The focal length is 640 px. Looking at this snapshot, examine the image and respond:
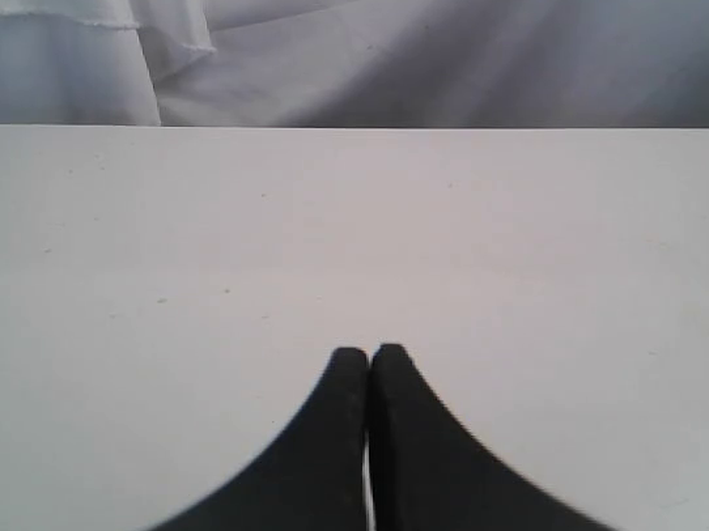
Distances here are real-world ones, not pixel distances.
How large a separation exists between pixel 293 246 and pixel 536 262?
17.9 centimetres

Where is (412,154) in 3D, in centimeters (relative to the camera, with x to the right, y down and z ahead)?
(5.6, -10.7, 61.7)

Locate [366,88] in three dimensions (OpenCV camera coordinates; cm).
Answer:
(1.7, -23.8, 85.9)

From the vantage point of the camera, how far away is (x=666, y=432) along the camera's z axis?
338 mm

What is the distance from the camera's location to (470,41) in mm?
822

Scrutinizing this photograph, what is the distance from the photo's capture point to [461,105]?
871mm

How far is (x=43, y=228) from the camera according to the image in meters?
0.505

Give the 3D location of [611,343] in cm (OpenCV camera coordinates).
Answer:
(15.7, 4.7, 39.4)

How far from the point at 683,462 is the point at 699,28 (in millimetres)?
678

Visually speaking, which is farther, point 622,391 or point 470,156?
point 470,156

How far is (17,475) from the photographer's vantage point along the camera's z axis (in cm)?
32.0

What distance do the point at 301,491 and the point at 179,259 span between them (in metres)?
0.419

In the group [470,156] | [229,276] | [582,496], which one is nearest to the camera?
[582,496]

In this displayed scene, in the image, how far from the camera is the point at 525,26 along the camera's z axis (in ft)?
2.660

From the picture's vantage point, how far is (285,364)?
0.381 metres

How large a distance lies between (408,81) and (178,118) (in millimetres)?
326

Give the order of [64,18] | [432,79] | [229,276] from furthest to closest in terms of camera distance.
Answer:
[432,79]
[64,18]
[229,276]

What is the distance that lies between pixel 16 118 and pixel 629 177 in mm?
726

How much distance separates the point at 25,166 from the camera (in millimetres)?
592

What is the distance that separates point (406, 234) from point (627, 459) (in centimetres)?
23.1

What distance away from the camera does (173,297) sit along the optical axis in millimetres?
434

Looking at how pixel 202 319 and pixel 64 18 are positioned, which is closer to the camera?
pixel 202 319

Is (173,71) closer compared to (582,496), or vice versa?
(582,496)
